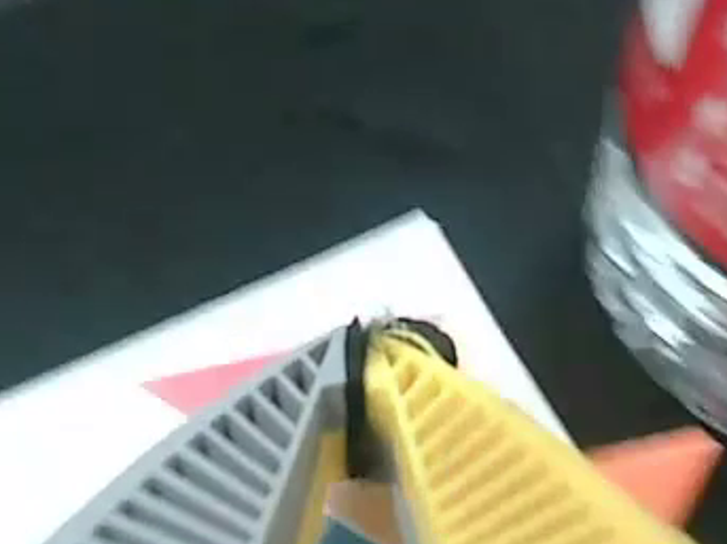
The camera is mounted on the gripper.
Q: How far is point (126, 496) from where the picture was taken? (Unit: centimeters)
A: 9.5 centimetres.
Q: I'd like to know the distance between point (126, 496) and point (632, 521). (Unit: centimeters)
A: 4.8 centimetres.
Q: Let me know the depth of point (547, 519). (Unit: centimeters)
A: 9.3 centimetres.
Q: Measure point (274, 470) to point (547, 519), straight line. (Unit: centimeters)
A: 2.8 centimetres.
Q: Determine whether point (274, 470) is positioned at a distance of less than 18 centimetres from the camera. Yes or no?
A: Yes.
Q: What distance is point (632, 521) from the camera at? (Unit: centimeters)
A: 9.2 centimetres.
